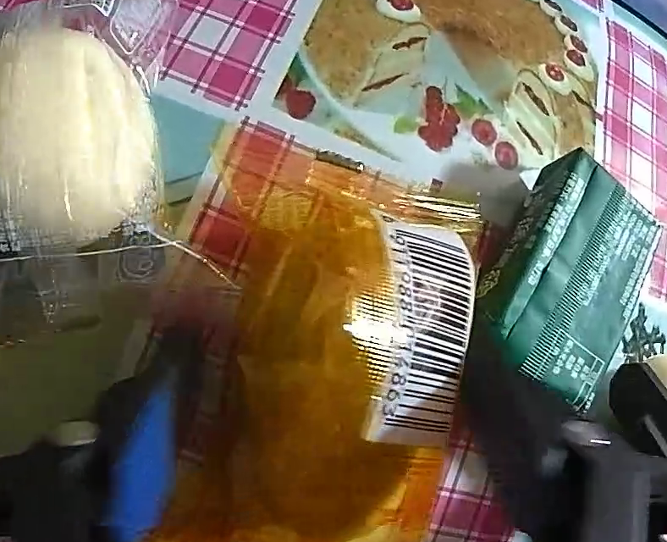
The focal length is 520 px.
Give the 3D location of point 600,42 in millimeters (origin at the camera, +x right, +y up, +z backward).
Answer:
(118, 95, -189)

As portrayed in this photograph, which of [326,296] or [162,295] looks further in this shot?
[162,295]

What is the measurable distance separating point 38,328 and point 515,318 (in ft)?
0.411

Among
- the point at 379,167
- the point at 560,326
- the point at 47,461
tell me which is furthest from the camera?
the point at 379,167

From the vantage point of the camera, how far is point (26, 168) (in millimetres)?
89

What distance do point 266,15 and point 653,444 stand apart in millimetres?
180

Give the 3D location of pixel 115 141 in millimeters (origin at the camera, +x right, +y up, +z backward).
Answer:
(-49, 28, -107)

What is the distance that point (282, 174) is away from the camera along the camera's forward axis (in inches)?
5.77

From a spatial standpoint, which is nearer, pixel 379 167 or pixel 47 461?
pixel 47 461

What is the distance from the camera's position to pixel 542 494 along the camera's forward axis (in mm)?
74

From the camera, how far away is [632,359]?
0.539 feet

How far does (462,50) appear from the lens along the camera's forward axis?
0.559 feet

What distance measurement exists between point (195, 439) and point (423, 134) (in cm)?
11.3

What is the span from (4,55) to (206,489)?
11.2 centimetres

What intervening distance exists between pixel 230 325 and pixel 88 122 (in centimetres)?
6.3

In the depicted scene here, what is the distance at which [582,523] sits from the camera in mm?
61

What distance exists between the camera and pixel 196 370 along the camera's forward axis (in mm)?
107

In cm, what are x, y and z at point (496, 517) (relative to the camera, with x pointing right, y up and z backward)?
(5.0, -7.7, -14.2)

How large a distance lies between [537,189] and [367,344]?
9.1 cm

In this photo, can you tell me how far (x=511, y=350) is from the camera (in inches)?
4.98

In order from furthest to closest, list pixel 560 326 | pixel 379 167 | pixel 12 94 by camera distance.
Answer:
1. pixel 379 167
2. pixel 560 326
3. pixel 12 94

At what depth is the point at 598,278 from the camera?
0.444 ft
